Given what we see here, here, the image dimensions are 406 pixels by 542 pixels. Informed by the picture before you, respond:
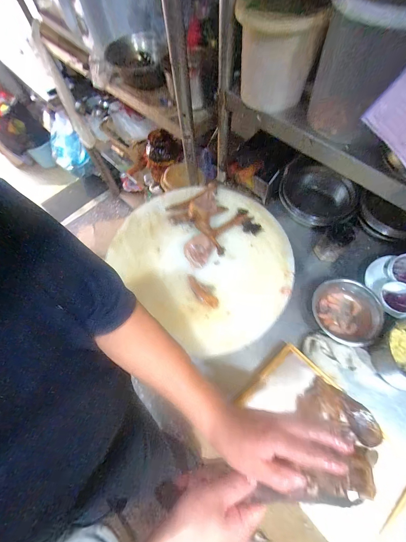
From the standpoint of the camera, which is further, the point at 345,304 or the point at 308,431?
the point at 345,304

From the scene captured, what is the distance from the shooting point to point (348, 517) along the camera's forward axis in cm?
43.4

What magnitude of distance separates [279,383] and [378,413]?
22.6cm

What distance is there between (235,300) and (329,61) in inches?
19.08

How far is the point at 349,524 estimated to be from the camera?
43.0 centimetres

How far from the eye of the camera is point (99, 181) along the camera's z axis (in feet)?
5.52

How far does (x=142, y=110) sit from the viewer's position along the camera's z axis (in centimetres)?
71.5

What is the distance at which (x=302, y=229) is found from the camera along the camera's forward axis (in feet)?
2.34

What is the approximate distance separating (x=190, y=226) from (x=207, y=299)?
19.1cm

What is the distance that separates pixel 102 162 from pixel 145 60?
3.023ft

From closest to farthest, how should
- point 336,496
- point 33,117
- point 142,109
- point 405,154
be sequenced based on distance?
point 336,496
point 405,154
point 142,109
point 33,117

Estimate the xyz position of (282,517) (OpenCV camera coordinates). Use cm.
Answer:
(34.1, 105.6, 98.9)

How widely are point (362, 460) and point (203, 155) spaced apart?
1076 mm

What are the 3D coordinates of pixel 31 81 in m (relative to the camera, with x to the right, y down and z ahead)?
(-0.901, -0.992, 1.214)

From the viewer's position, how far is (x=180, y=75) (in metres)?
0.56

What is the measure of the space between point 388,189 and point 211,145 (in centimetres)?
67.1

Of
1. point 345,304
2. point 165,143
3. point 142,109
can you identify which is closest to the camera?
point 345,304

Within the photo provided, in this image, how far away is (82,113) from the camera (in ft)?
3.95

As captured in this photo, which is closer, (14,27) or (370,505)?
(370,505)

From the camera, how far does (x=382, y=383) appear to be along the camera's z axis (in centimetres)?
53.6

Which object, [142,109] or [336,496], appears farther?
[142,109]

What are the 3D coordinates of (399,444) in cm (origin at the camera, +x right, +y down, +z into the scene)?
(41.9, 36.9, 49.3)

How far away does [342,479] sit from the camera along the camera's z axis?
0.29m
